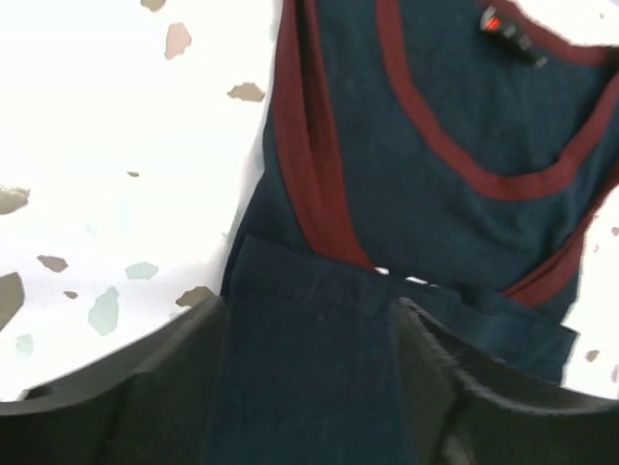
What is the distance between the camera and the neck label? Approximately 27.4 cm
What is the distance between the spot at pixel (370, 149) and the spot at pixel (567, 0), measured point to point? Approximately 21.7 cm
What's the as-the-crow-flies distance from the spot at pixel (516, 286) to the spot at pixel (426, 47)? Approximately 17.3 cm
